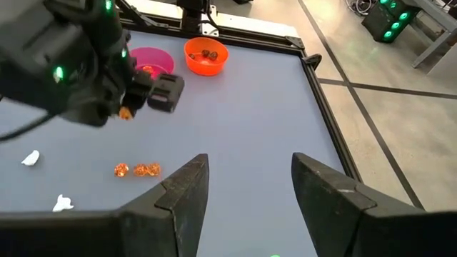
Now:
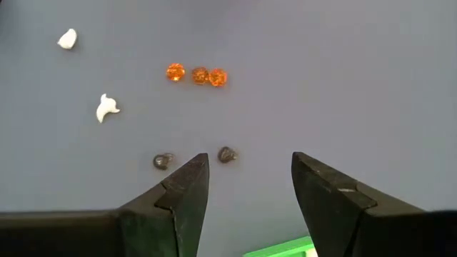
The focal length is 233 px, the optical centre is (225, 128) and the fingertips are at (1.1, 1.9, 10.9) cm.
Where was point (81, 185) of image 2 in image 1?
out of view
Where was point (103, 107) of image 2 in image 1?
[59, 206]
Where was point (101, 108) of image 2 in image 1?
[57, 207]
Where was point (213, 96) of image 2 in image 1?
[151, 182]
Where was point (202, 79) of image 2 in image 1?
[142, 172]
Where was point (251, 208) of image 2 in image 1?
out of view
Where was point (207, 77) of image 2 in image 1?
[146, 170]
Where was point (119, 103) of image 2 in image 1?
[73, 200]
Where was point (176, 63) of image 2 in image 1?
[122, 163]
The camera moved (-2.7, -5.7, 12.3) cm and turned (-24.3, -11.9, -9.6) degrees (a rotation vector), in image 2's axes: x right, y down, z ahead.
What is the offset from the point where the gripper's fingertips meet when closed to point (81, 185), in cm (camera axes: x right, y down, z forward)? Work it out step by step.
Same point in image 1: out of view, so can't triangulate
Estimated depth ≈ 27.3 cm
Right of the camera ≈ -17.1 cm
Down from the camera ≈ 6.9 cm
Offset = (right, down, depth) − fingertips = (-17.1, 6.9, 27.3) − (1.1, 1.9, 10.9) = (-18.2, 5.0, 16.4) cm
Between the fingers? no
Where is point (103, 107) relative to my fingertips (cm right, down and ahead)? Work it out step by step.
Same point in image 1: (59, 206)
Lens distortion: small
Without the rotation = (59, 206) rotated by (24.3, 11.9, 9.6) degrees = (125, 81)
Disparity in y = 81 − 107 = -26 px
Pixels from centre = 81 − 128 = -47 px
Depth = (focal length × move down − pixels from centre × move ahead) ÷ disparity = (233 × (-5.7) − (-47) × 12.3) ÷ (-26) = (-1328.1 − (-578.1)) ÷ (-26) = -750 ÷ (-26) = 28.8 cm
Right of the camera = (x − centre x) × depth ÷ focal length = (103 − 225) × 28.8 ÷ 233 = -15.1 cm
Down from the camera = (y − centre y) × depth ÷ focal length = (107 − 128) × 28.8 ÷ 233 = -2.6 cm
Offset = (right, down, depth) − fingertips = (-15.1, -2.6, 28.8) − (1.1, 1.9, 10.9) = (-16.2, -4.5, 17.9) cm
Between the fingers? no
